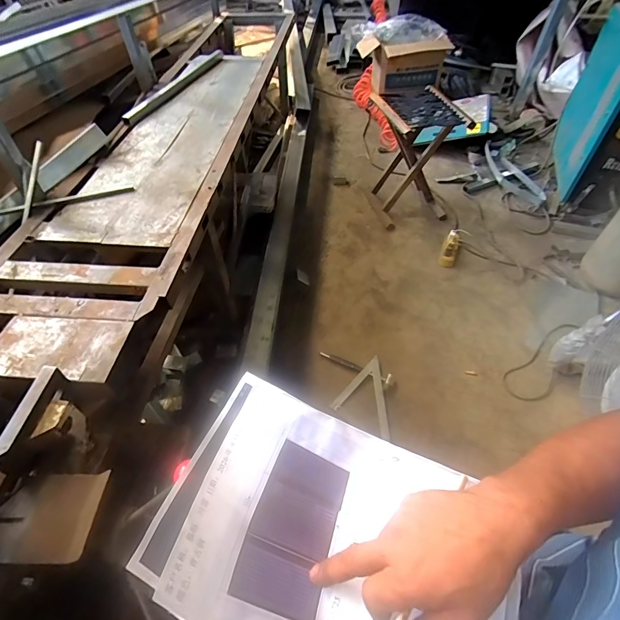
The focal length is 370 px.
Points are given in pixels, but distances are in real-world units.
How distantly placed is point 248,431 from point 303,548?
0.399 ft

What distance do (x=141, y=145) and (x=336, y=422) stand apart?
99.4 cm

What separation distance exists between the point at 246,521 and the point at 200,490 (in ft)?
0.174

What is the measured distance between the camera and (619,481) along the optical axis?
0.330 meters

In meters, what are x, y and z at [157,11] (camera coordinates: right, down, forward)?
(-0.731, -1.428, 1.788)

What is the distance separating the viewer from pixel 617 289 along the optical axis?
1.283 meters

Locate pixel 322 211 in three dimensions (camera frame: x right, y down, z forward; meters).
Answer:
(0.051, -0.419, 1.590)

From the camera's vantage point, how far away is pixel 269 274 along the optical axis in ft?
4.304

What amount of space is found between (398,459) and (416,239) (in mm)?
1252

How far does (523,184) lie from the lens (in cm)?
177.1

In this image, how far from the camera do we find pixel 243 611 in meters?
0.302

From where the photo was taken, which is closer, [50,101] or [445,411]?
[445,411]

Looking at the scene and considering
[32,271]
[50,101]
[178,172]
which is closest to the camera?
[32,271]

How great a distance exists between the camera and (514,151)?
78.18 inches

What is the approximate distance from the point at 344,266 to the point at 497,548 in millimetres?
1141

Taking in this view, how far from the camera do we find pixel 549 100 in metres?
2.215

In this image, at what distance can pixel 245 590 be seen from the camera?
0.315 meters

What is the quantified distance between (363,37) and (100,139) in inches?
65.67

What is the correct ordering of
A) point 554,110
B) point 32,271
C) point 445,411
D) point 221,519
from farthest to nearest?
point 554,110 > point 445,411 > point 32,271 > point 221,519

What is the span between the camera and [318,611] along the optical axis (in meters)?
0.336

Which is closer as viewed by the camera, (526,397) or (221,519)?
(221,519)

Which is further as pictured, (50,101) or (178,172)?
(50,101)

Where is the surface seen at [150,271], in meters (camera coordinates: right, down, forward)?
(-0.307, -0.074, 0.718)
